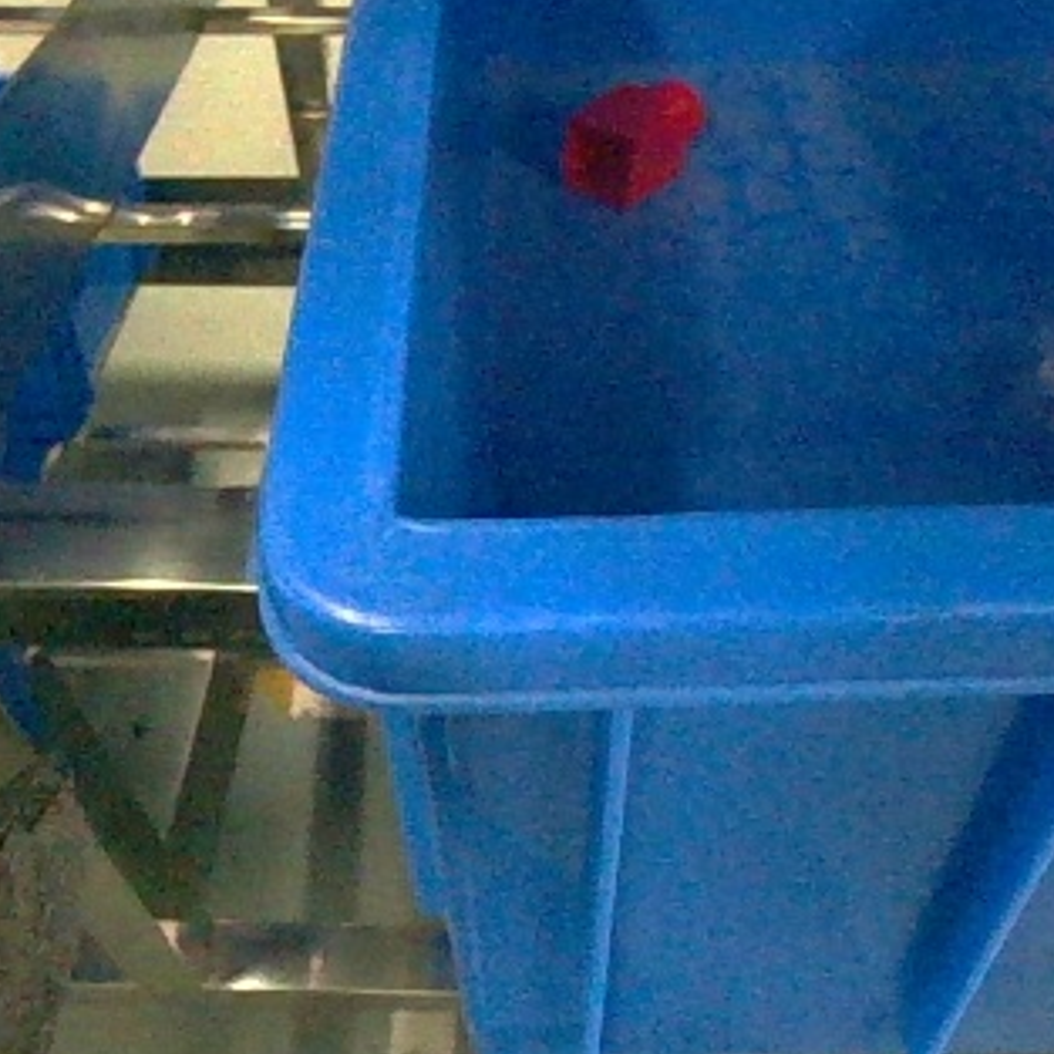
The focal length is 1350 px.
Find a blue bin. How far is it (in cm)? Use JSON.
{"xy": [772, 577], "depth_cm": 15.9}
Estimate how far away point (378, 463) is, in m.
0.17
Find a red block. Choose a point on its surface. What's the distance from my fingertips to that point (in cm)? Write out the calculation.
Where the fingertips would meet: pixel (650, 818), depth: about 10.1 cm
Red block: pixel (628, 139), depth: about 51.8 cm
Forward = object depth - fingertip depth = 51.8 - 10.1 = 41.7 cm
Right of the fingertips: about 2.8 cm
Down from the fingertips: about -16.7 cm
Straight-line distance = sqrt(forward^2 + right^2 + down^2) = sqrt(41.7^2 + 2.8^2 + (-16.7)^2) = 45.0 cm
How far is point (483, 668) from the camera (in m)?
0.16
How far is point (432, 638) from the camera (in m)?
0.16
